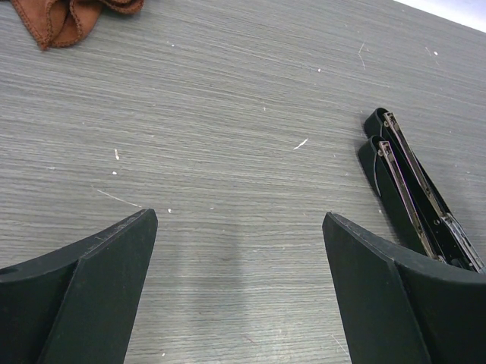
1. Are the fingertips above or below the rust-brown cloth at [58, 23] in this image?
Below.
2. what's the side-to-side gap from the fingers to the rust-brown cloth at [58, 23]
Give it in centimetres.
Left 16.7 centimetres.
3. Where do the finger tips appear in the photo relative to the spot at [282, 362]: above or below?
Above.
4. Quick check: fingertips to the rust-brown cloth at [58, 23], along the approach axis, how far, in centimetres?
19.9 centimetres.
